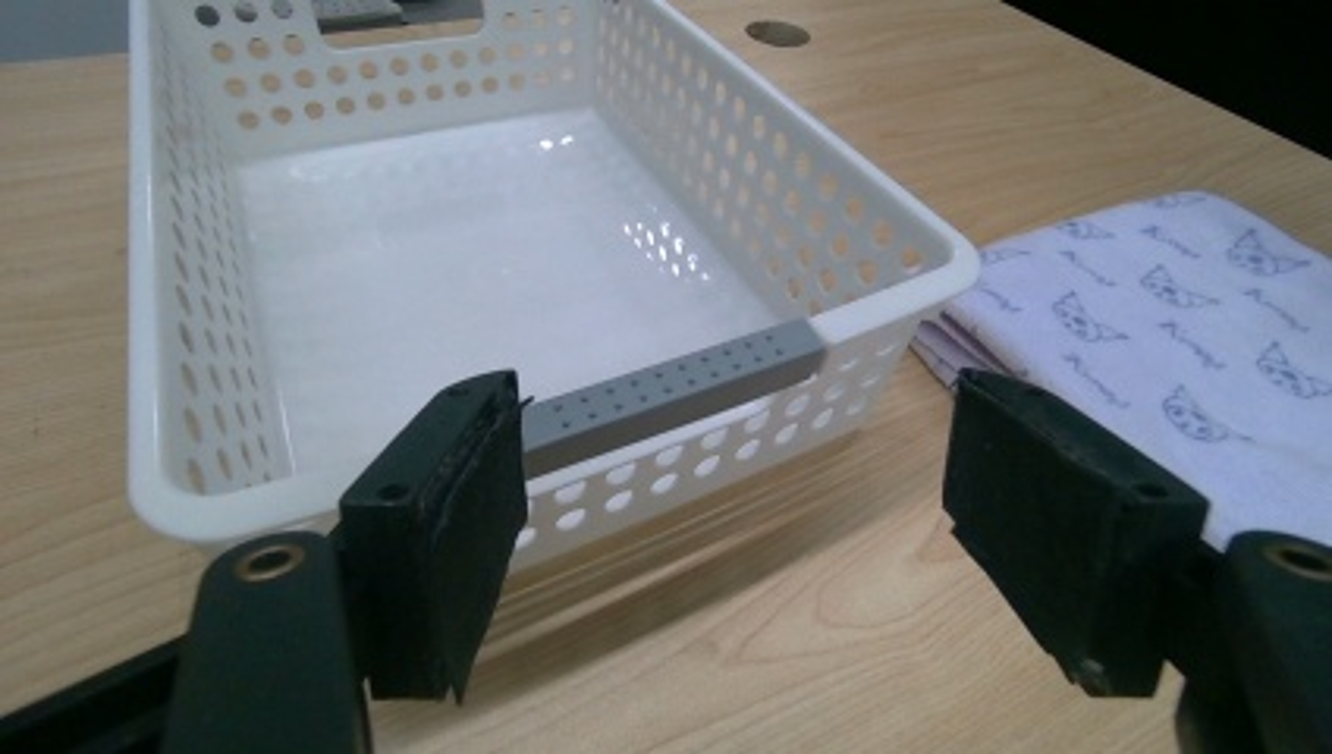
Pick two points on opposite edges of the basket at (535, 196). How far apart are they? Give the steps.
True size ≈ 21.1 cm
Edges: (130, 284), (969, 284)
Size in the image = 969 - 130 = 839 px
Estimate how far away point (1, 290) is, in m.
0.27
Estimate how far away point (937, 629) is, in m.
0.20
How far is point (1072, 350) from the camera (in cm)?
24.9
